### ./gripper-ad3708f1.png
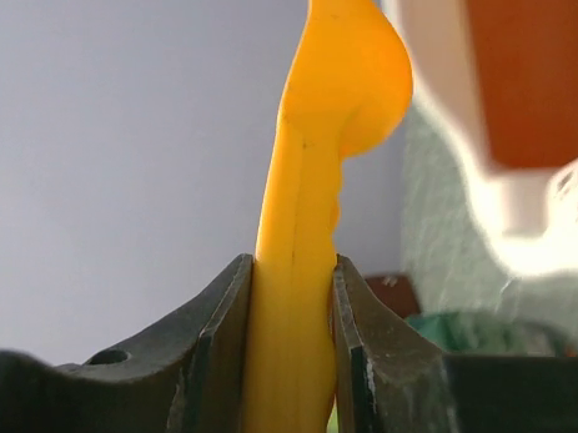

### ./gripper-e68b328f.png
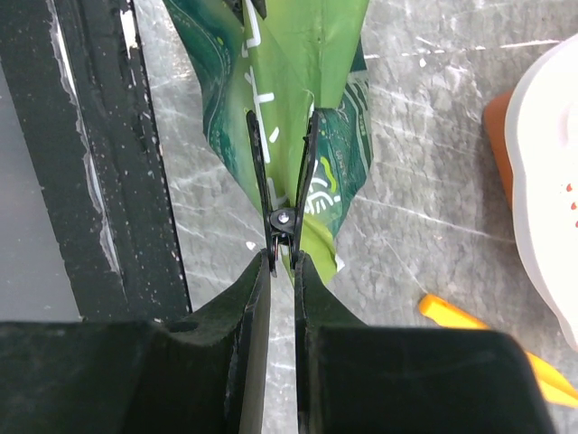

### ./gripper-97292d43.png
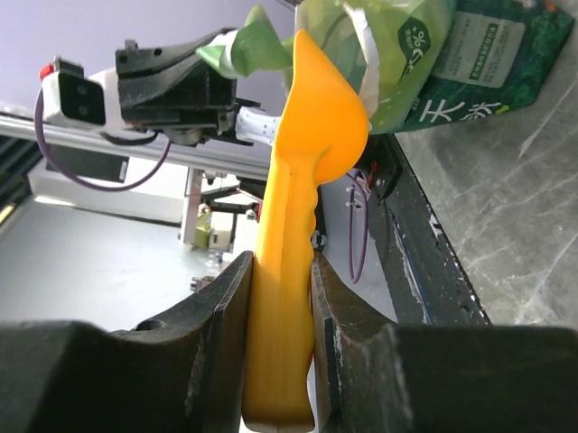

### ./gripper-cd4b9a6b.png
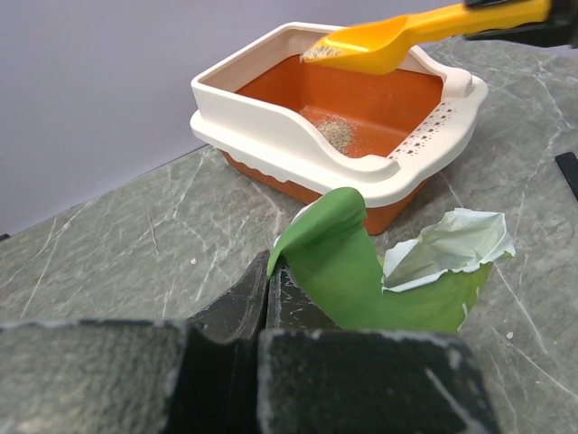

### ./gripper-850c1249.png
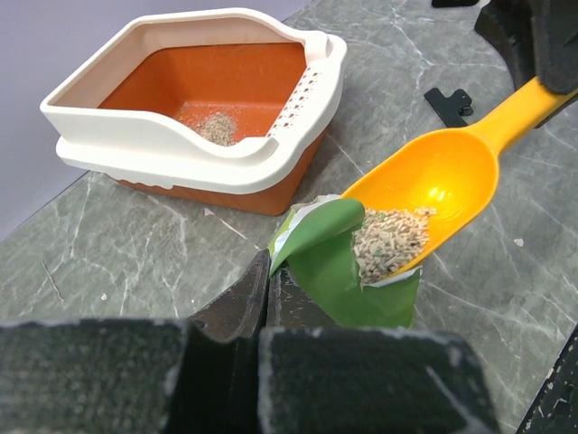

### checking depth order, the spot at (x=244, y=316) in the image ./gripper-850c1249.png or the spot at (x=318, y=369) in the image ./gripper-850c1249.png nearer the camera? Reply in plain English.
the spot at (x=318, y=369) in the image ./gripper-850c1249.png

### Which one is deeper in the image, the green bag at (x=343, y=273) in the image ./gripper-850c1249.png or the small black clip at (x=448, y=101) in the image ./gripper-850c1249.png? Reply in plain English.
The small black clip is further.

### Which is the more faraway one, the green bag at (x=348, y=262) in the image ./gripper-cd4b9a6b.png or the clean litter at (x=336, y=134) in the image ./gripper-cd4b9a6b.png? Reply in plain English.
The clean litter lies farther out.

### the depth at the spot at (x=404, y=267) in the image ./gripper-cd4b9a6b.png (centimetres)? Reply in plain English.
Depth: 18.1 cm.

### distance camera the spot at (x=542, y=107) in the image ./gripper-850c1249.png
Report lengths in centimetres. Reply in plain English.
That's 20.4 cm.

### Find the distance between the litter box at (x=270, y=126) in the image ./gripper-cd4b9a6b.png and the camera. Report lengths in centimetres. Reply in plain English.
Roughly 44.1 cm.

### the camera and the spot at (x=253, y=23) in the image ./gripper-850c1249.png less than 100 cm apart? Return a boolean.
True

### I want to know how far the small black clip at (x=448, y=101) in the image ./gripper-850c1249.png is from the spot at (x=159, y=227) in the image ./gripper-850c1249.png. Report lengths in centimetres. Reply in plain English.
Best guess: 45.3 cm.

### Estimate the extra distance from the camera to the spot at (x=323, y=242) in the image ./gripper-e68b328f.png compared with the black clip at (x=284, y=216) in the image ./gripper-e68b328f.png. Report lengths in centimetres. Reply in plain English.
Estimated 7.9 cm.

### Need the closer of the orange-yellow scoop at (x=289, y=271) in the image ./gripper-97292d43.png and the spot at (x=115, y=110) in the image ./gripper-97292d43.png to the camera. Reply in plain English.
The orange-yellow scoop at (x=289, y=271) in the image ./gripper-97292d43.png is nearer.

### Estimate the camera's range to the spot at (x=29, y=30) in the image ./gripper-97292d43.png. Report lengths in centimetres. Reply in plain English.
Somewhere near 69.6 cm.

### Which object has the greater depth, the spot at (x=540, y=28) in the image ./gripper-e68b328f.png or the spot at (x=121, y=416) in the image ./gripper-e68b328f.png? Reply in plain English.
The spot at (x=540, y=28) in the image ./gripper-e68b328f.png is further.

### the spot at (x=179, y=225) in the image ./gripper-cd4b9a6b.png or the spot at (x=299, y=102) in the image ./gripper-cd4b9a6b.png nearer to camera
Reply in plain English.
The nearer one is the spot at (x=179, y=225) in the image ./gripper-cd4b9a6b.png.

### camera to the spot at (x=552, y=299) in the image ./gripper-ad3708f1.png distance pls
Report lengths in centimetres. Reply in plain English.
The depth is 40.5 cm.

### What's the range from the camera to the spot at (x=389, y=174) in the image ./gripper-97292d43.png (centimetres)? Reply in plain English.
Around 49.1 cm.

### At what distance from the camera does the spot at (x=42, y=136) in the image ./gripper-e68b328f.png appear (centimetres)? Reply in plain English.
That's 32.2 cm.

